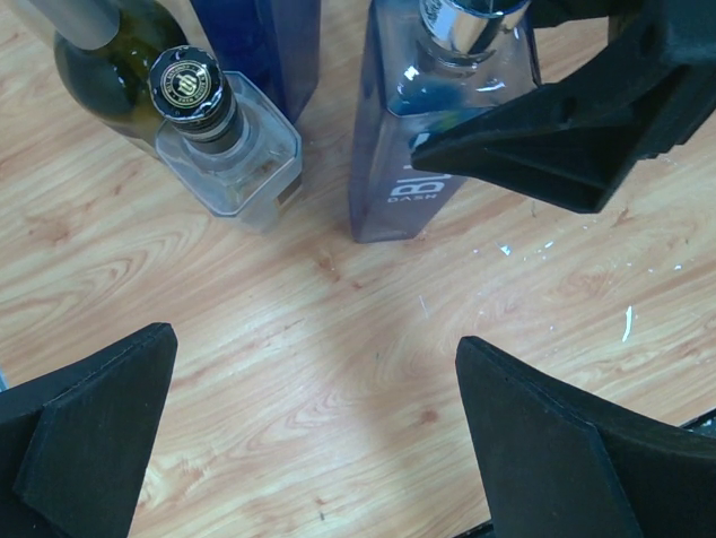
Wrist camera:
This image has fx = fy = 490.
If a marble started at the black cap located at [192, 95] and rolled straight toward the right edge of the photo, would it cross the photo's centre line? yes
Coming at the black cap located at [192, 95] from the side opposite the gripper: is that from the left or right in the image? left
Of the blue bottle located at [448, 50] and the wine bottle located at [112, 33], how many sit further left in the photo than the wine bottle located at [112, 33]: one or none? none
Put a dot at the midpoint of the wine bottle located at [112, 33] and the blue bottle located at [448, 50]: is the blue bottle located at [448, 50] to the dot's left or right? right
